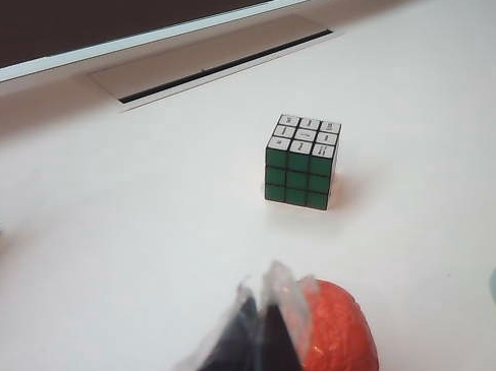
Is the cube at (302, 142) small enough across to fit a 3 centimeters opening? no
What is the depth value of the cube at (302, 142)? 15.4 inches
